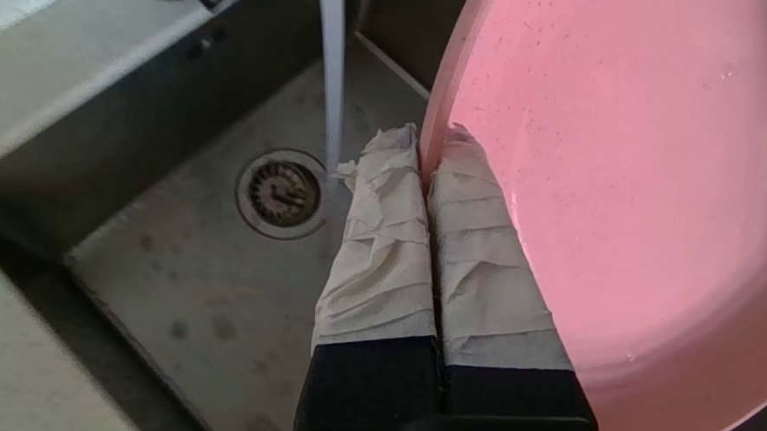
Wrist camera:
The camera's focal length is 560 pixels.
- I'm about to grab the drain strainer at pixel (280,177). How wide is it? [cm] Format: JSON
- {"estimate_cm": 9}
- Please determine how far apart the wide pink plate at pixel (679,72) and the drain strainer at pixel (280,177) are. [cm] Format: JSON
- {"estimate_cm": 51}
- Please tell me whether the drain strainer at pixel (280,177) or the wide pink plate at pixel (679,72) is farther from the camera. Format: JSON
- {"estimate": "drain strainer"}
